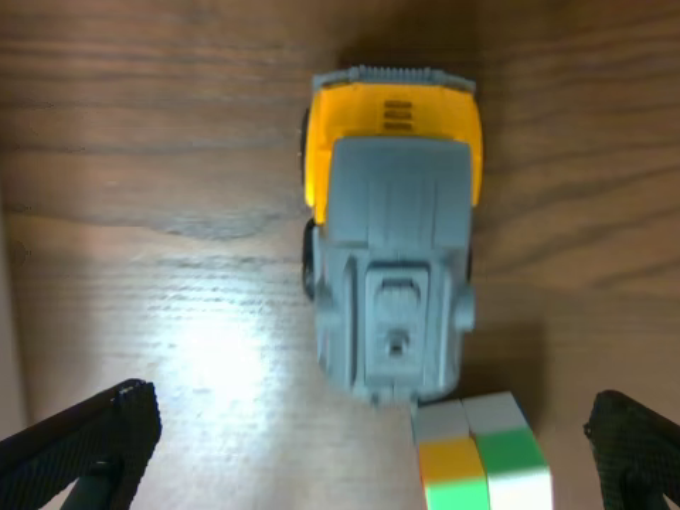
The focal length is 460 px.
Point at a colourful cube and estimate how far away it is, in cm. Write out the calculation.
Location: (482, 465)
Opposite edges: (419, 468), (538, 449)
Size in pixels = √((538 - 419)² + (468 - 449)²) = 121 px
Physical size ≈ 4.8 cm
Distance from the camera = focal length · physical size / size in pixels = 460 · 4.8 / 121 = 18.2 cm
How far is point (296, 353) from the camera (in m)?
0.214
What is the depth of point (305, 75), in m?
0.177
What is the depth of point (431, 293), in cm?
13.2
